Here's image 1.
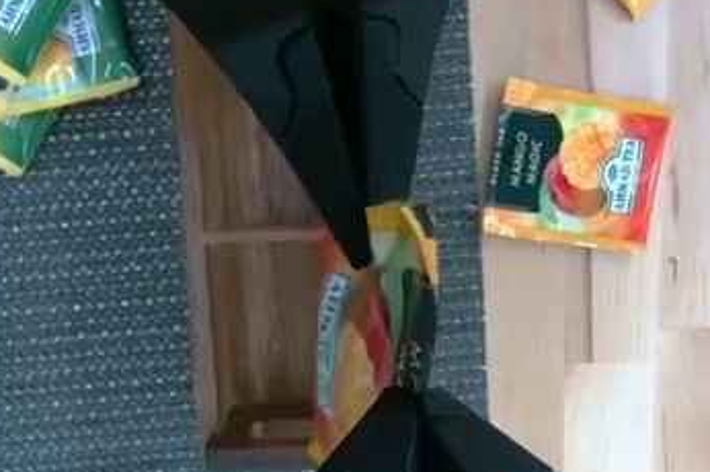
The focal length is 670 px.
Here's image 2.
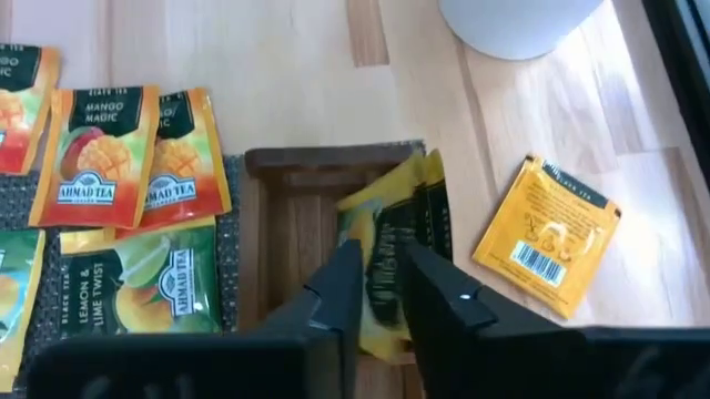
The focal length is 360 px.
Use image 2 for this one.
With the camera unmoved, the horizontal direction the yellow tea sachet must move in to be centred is left.
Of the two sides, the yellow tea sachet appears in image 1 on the right.
